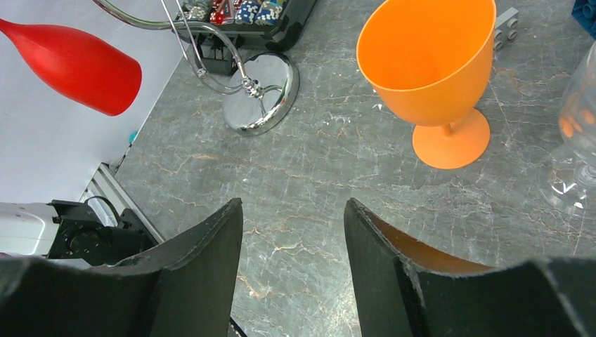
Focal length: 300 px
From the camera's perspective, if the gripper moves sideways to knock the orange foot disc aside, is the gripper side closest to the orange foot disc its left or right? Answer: right
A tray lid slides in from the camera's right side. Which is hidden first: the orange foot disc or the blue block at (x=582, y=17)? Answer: the blue block
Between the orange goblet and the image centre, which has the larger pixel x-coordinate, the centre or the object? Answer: the object
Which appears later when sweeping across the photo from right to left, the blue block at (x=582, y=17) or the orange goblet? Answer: the orange goblet
